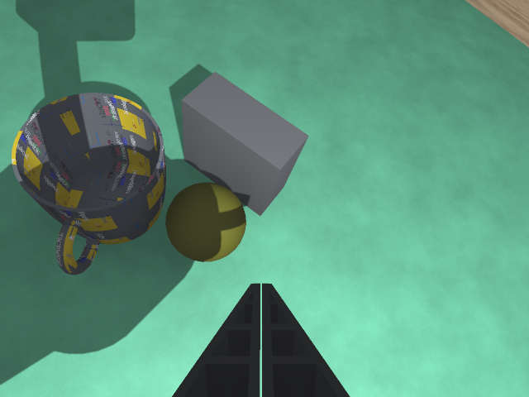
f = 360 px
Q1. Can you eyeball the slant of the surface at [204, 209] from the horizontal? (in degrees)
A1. 8

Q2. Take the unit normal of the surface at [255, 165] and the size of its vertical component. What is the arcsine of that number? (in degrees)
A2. 0

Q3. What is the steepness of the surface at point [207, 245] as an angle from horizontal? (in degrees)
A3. 54

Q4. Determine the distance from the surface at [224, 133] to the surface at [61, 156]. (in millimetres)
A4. 141

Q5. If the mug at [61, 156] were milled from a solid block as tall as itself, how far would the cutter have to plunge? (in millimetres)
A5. 86

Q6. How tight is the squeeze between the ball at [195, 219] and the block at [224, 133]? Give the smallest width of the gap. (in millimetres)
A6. 15

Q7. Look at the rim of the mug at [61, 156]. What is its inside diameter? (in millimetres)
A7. 93

